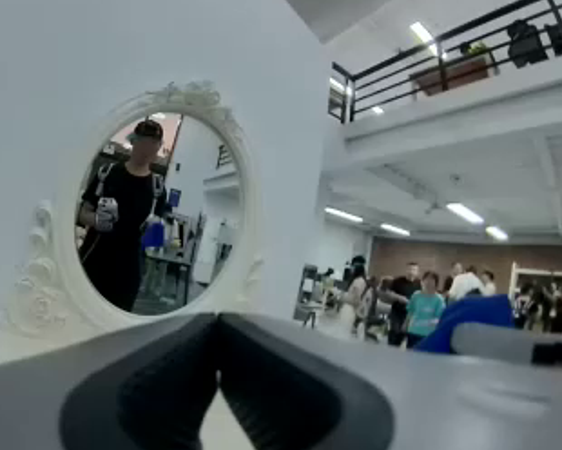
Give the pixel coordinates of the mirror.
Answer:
(158, 215)

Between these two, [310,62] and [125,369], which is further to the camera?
[310,62]

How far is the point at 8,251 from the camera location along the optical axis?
417 millimetres

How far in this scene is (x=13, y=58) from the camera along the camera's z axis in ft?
1.215

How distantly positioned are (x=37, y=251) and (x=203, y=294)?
0.446 meters

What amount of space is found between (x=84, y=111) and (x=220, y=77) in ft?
1.338

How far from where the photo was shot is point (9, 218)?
415 mm

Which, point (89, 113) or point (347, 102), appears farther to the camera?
point (347, 102)

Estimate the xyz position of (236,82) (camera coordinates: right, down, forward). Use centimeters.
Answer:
(-12.1, -43.3, 75.4)

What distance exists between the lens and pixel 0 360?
1.330ft

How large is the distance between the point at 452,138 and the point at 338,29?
2710 millimetres

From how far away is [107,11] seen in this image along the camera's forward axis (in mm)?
498

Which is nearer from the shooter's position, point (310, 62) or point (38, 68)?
point (38, 68)

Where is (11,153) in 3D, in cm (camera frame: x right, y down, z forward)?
(-58.9, -14.2, 40.4)

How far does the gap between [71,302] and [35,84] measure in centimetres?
53.5

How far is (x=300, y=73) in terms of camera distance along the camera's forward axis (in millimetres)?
927

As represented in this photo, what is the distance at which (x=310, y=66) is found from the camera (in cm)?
96.8

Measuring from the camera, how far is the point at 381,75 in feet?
10.692
